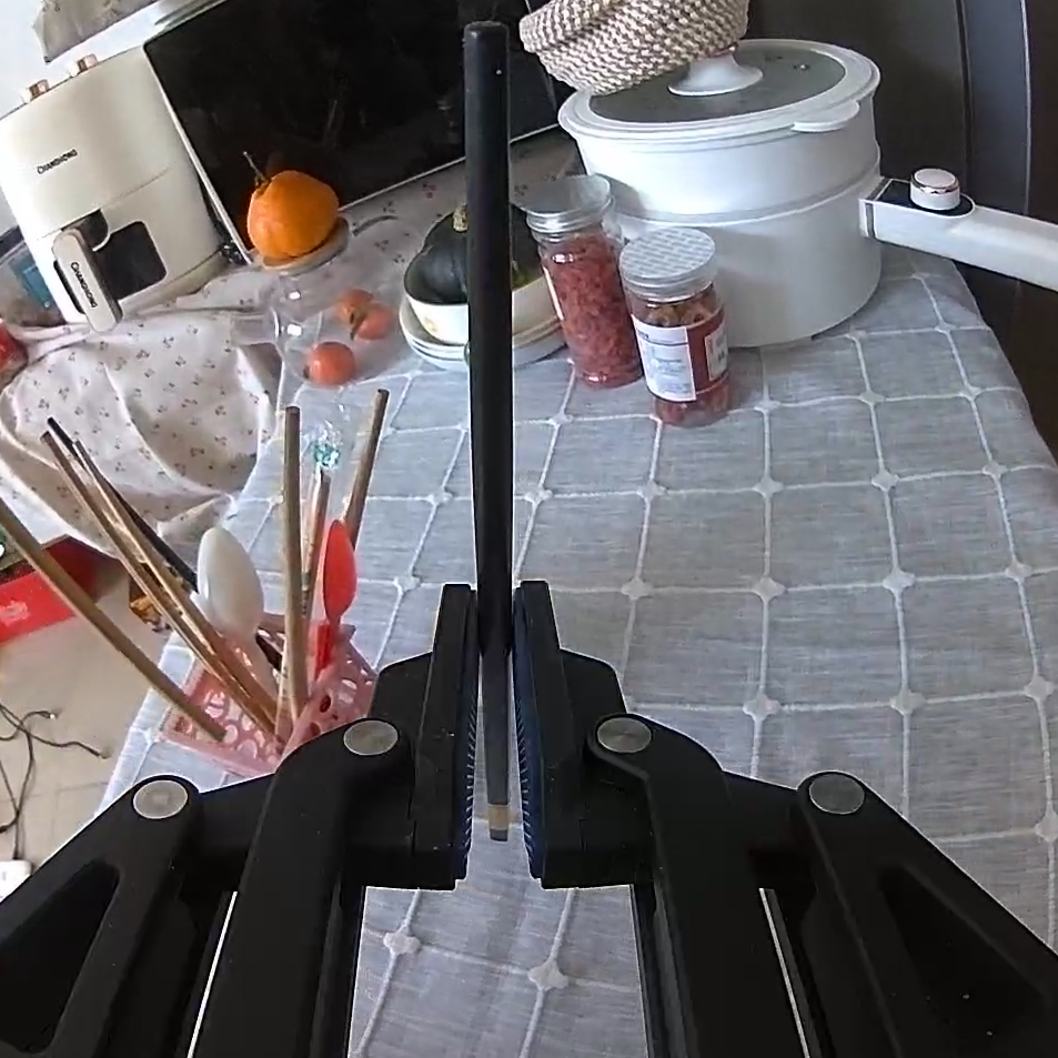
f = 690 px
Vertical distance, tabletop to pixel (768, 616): 0.0 cm
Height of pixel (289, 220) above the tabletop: 16.5 cm
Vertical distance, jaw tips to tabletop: 20.6 cm
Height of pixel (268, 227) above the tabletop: 16.8 cm
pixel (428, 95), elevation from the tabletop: 19.4 cm
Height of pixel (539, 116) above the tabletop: 13.5 cm
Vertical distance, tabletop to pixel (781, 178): 13.9 cm
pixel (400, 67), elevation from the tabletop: 23.0 cm
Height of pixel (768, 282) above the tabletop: 6.6 cm
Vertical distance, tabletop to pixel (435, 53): 23.0 cm
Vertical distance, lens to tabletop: 31.3 cm
